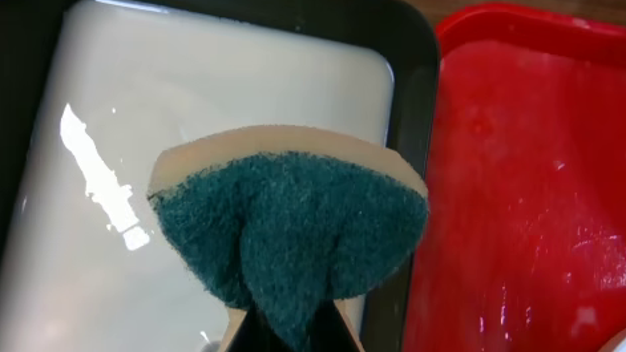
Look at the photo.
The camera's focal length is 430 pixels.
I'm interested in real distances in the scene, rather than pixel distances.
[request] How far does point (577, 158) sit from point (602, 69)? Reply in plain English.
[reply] The distance of point (602, 69) from point (577, 158) is about 52mm.
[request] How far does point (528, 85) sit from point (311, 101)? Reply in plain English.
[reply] The distance of point (311, 101) from point (528, 85) is about 117mm.
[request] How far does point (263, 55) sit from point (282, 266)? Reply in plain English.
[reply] The distance of point (282, 266) from point (263, 55) is about 158mm.
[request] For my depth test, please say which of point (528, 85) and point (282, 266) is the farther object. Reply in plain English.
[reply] Checking point (528, 85) against point (282, 266), the farther from the camera turns out to be point (528, 85).
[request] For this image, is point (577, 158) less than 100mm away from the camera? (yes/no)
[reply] no
